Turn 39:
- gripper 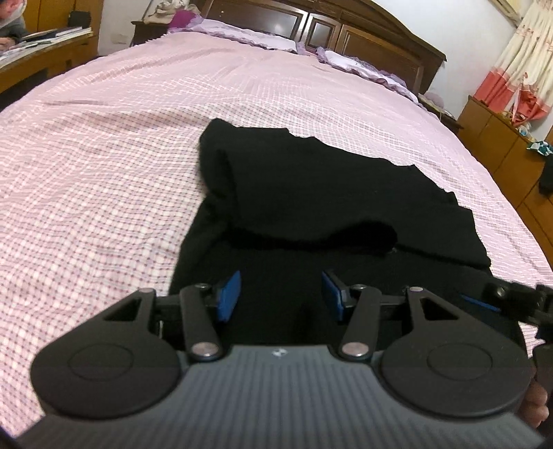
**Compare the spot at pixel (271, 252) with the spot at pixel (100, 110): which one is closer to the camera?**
spot at pixel (271, 252)

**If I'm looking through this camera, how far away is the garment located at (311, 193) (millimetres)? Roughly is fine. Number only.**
289

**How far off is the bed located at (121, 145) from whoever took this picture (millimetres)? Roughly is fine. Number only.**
277

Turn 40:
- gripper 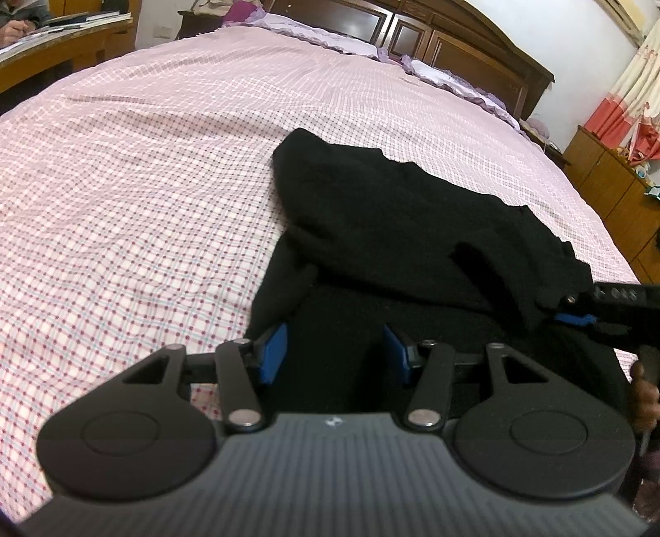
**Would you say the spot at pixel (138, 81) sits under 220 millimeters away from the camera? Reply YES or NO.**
NO

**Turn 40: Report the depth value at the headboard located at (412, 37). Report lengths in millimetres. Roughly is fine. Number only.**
1496

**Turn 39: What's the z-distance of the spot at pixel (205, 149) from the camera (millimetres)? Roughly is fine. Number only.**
284

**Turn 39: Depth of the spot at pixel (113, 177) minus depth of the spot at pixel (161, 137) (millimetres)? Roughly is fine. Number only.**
-74

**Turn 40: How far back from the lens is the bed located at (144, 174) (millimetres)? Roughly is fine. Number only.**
230

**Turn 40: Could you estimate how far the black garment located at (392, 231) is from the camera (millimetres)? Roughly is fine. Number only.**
240

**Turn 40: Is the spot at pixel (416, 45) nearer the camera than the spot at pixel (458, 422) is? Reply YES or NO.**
NO

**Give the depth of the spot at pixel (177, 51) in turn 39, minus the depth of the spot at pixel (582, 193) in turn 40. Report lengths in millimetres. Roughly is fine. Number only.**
-987

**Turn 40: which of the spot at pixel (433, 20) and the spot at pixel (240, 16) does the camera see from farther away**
spot at pixel (433, 20)

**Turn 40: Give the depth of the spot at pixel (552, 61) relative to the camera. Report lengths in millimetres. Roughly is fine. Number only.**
1459

